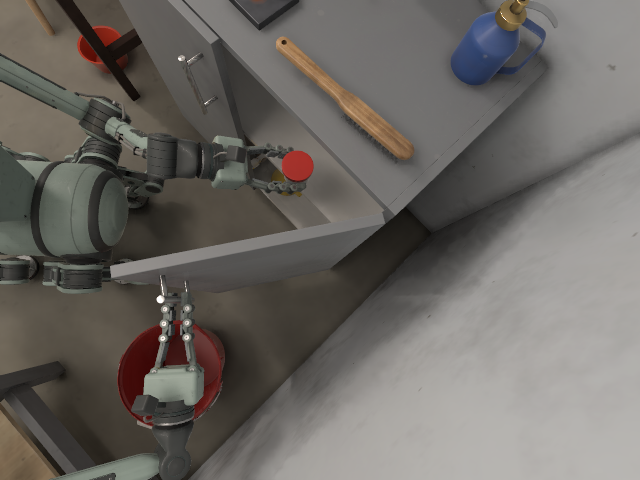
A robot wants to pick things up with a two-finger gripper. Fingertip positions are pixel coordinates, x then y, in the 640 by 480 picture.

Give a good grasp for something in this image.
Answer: [[334, 130], [341, 83]]

